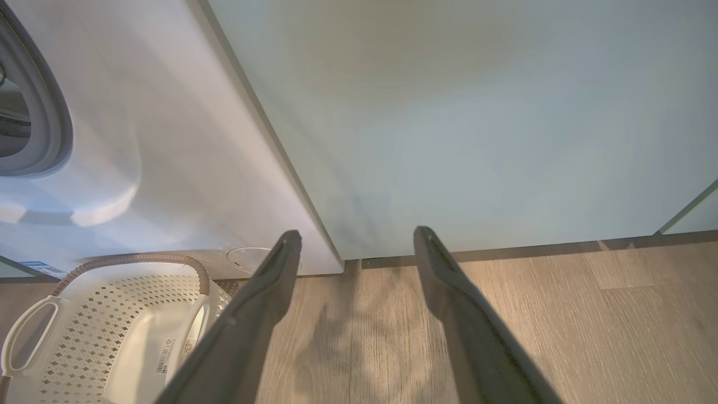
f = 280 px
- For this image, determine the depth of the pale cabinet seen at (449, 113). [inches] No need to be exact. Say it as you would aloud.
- seven inches
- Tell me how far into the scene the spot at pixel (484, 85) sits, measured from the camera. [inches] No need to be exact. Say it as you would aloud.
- seven inches
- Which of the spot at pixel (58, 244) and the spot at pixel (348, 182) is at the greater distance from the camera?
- the spot at pixel (58, 244)
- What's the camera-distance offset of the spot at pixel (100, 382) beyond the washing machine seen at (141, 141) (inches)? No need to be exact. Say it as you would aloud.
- eight inches
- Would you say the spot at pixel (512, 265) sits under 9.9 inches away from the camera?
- nope
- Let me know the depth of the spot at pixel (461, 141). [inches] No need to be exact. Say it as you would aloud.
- eight inches
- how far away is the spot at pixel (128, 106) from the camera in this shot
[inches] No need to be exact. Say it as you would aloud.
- seven inches
